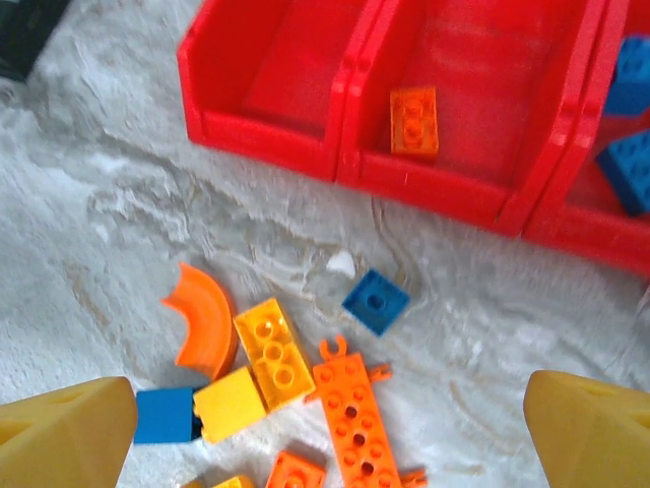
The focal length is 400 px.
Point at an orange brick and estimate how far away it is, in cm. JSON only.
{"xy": [413, 114], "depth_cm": 27.9}
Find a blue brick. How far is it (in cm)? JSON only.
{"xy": [376, 300], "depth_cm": 25.2}
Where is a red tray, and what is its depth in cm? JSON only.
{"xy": [504, 61], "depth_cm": 30.0}
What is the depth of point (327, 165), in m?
0.263
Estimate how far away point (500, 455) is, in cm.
23.5
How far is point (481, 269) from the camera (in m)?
0.266
